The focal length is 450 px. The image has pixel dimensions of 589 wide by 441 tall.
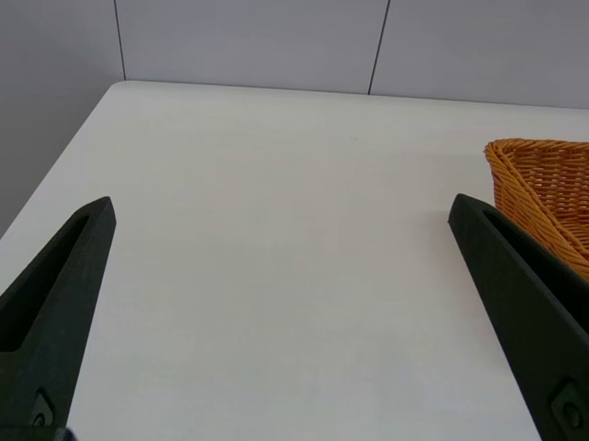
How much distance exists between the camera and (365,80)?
0.695m

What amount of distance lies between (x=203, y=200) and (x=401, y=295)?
0.216m

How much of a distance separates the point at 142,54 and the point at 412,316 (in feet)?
1.757

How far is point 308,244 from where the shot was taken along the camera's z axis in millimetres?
428

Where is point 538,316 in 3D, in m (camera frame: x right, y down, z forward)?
(0.047, 0.019, 0.090)

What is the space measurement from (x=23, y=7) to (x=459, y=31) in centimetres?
61.8

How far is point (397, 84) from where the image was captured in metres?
0.704

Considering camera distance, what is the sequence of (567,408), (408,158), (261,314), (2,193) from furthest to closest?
(2,193)
(408,158)
(261,314)
(567,408)

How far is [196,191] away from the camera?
0.470 meters

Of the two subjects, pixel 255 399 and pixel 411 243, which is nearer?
pixel 255 399

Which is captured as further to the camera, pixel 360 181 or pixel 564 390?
pixel 360 181

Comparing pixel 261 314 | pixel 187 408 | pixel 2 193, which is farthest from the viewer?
pixel 2 193

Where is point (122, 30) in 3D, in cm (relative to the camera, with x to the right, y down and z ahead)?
(-24.9, -27.4, 62.7)

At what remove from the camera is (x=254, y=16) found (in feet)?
2.044

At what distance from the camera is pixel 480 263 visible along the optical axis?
112 mm

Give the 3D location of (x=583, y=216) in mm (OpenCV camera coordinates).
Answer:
(308, -4, 504)

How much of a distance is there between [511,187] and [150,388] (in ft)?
1.130

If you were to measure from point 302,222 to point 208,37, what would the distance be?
1.156 ft

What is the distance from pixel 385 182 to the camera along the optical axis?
0.525 m

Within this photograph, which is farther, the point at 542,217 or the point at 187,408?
the point at 542,217

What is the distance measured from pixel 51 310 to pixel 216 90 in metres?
0.629

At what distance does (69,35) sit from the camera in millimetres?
629

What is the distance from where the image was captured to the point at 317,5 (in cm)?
61.9
